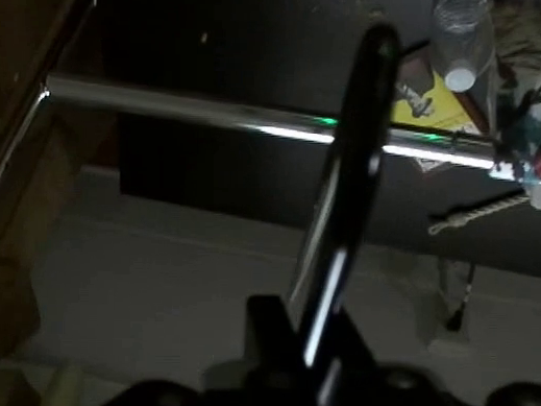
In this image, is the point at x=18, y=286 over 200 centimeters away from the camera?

no

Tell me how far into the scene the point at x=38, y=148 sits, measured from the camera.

It's 126 centimeters away.

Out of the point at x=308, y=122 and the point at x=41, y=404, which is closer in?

The point at x=308, y=122.

